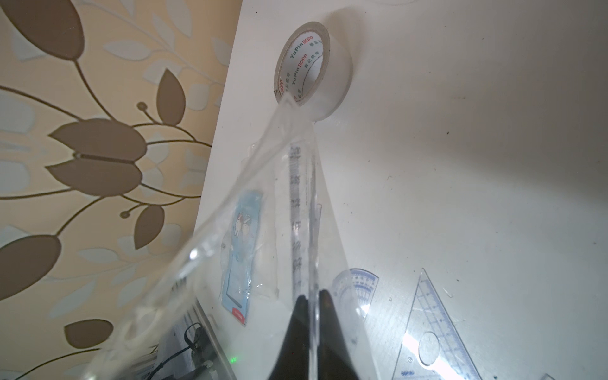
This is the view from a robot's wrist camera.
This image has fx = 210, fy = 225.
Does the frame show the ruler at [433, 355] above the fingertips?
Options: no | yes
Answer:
no
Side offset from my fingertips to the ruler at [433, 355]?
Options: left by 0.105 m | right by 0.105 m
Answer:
right by 0.105 m
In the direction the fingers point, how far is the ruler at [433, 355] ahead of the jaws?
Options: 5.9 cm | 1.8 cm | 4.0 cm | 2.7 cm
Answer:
4.0 cm
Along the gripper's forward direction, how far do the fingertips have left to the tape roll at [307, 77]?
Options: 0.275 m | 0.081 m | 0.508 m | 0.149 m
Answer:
0.275 m
